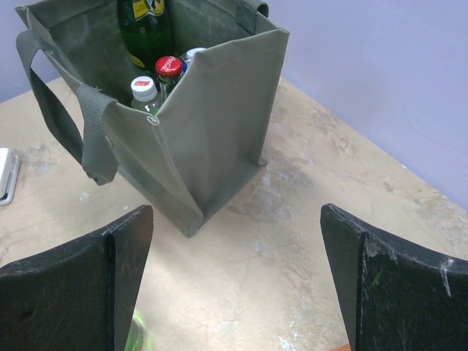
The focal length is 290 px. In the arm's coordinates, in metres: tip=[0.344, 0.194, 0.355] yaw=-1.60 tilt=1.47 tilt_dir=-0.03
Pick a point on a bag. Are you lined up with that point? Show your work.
Bag: pixel (213, 110)
Going straight down, the gripper lands at: (230, 312)
Gap right in the picture ≈ -0.027 m
Gap up in the picture ≈ 0.190 m
Picture right, in the arm's axes = (cos(yaw), sin(yaw)) = (cos(-1.60), sin(-1.60)) = (-0.029, -1.000)
Picture up, in the arm's axes = (-sin(yaw), cos(yaw)) = (1.000, -0.029)
Move = gap right × picture right + gap up × picture up = -0.027 × (-0.029, -1.000) + 0.190 × (1.000, -0.029) = (0.191, 0.021) m
Goal = tip + move = (0.344, 0.194) + (0.191, 0.021) = (0.535, 0.215) m
Distance to move = √(0.191² + 0.021²) = 0.192 m
Lined up (within 0.02 m)? 0.192 ≥ 0.02, so no
